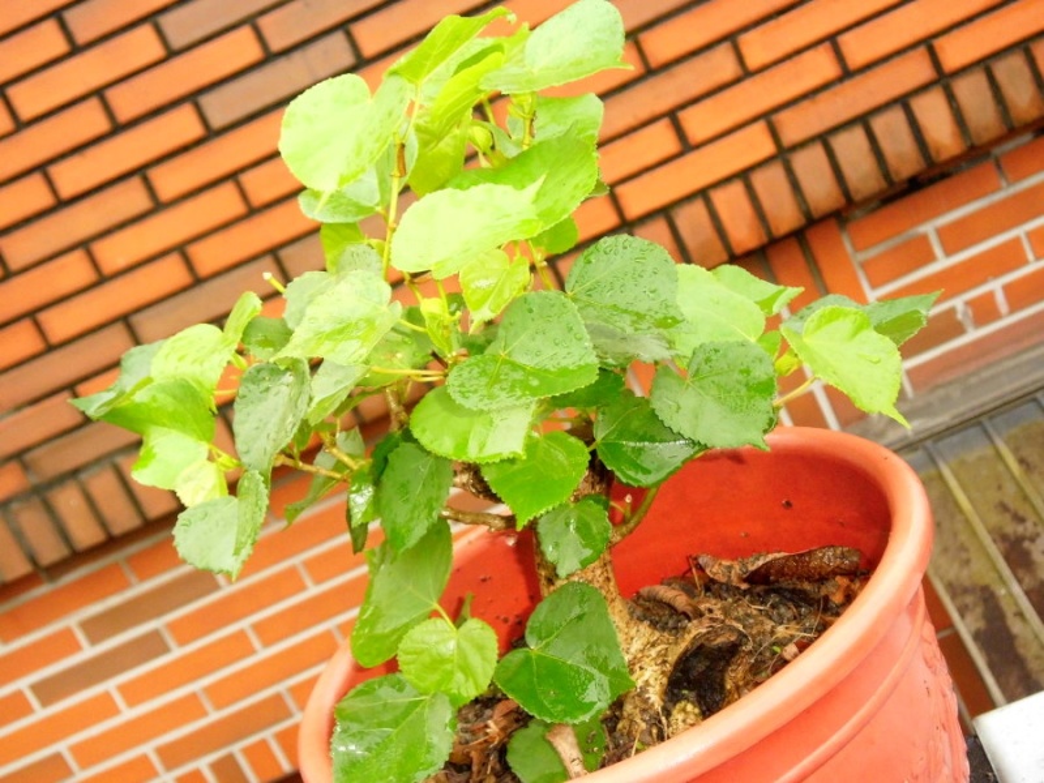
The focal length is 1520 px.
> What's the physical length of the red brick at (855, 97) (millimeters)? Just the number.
192
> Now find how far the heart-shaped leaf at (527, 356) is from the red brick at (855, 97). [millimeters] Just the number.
985
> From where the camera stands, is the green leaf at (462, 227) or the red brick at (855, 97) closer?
green leaf
